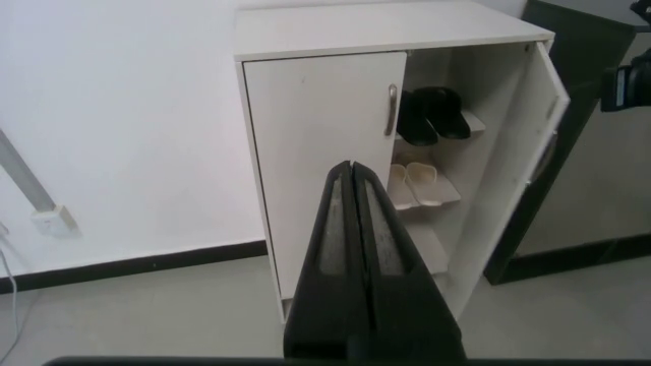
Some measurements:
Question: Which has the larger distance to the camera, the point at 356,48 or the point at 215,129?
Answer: I think the point at 215,129.

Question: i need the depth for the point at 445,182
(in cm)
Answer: 82.4 cm or so.

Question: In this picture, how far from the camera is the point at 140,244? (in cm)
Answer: The depth is 92.8 cm.

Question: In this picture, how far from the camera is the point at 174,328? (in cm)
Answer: The point at 174,328 sits about 87.5 cm away.

